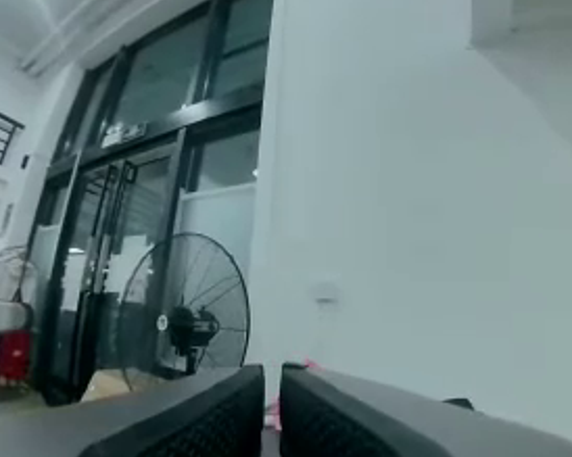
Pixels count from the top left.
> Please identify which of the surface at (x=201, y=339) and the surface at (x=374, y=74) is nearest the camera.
The surface at (x=201, y=339).
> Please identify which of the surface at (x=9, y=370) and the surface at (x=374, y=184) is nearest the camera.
The surface at (x=374, y=184).
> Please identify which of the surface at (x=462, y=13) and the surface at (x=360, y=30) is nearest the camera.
The surface at (x=462, y=13).
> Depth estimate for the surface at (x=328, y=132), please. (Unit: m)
1.54 m.
